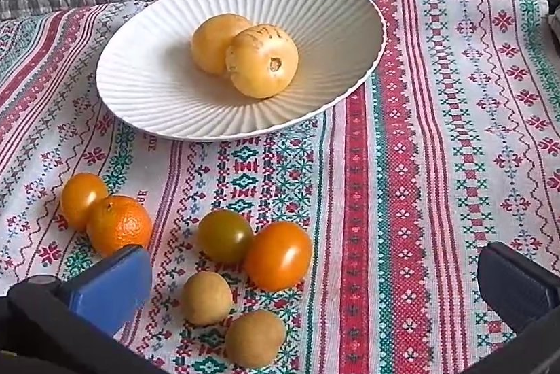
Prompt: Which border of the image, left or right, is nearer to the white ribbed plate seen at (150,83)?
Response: left

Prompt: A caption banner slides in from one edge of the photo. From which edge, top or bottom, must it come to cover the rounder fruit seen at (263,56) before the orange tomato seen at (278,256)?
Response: top

